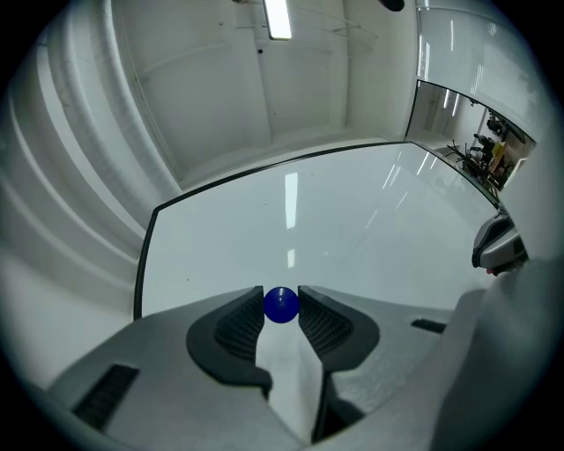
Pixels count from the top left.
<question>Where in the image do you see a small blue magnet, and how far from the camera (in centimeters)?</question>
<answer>282,304, 8.5 centimeters</answer>
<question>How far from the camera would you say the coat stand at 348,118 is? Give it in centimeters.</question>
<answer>not in the image</answer>
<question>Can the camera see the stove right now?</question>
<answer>no</answer>
